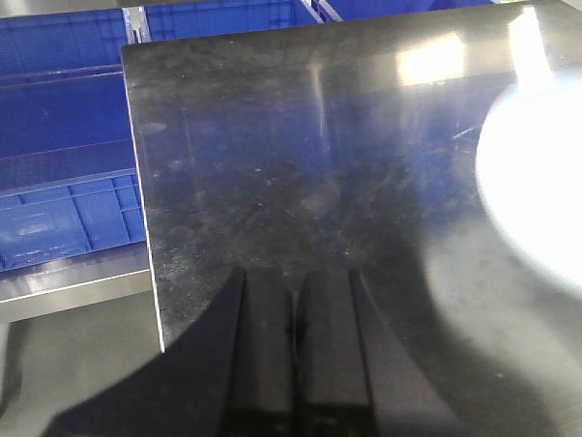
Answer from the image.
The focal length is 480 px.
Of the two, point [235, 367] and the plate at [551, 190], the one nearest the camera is point [235, 367].
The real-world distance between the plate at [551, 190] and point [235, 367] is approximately 13.1 in.
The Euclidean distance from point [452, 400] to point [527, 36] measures 18.1 in.
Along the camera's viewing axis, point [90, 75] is 38.8 in out.
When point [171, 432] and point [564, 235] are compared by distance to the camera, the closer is point [171, 432].
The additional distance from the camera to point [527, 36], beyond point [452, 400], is 11.5 in.
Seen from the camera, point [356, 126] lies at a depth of 16.9 in.
